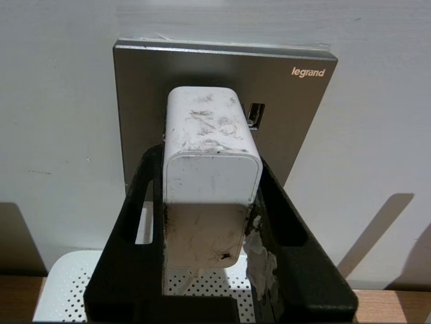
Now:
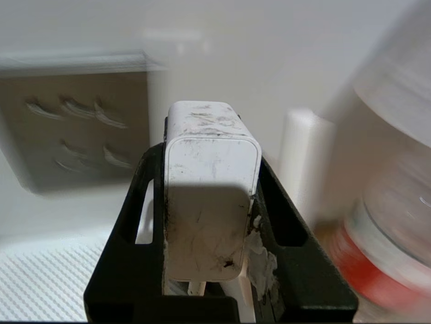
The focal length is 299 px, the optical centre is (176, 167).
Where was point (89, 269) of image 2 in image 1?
hidden
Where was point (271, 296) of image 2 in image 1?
on the gripper
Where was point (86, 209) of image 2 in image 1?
hidden
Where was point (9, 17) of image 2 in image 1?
out of view
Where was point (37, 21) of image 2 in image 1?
out of view
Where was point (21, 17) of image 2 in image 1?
out of view
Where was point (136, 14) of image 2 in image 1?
out of view
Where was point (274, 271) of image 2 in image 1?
on the gripper
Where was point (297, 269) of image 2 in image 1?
on the gripper
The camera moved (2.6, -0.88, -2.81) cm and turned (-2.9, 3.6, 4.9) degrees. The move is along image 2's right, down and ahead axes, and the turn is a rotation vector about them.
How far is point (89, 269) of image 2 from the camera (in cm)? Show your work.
Same point in image 1: hidden, so can't triangulate
Depth by eye ≈ 23.8 cm
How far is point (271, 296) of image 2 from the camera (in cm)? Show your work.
Same point in image 1: it moves with the camera, so can't triangulate
Depth by eye ≈ 7.8 cm
